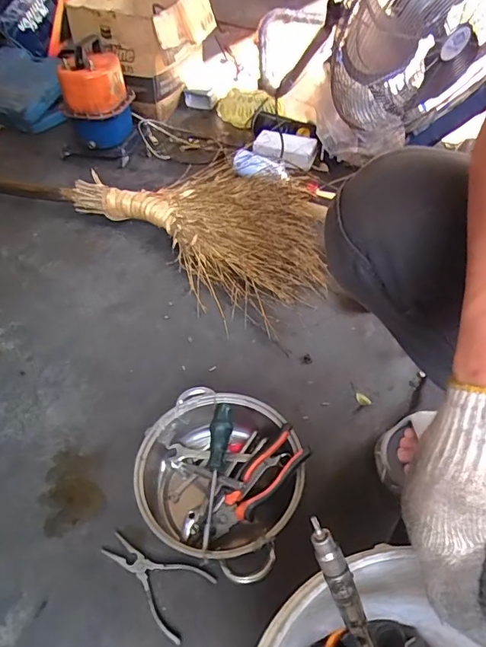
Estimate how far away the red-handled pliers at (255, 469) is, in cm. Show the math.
Edges: (300, 447), (213, 539)
Real size across the line of sight ≈ 16.4 cm
Apparent size = √((300 − 213)² + (539 − 447)²) = 127 px
Focal length ≈ 450 px
Distance from the camera = focal length × real size ÷ apparent size = 450 × 16.4 ÷ 127 = 58.1 cm
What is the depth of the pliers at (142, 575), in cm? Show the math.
Edges: (116, 531), (180, 645)
Real size across the line of sight ≈ 16.3 cm
Apparent size = √((180 − 116)² + (645 − 531)²) = 131 px
Distance from the camera = focal length × real size ÷ apparent size = 450 × 16.3 ÷ 131 = 56.0 cm
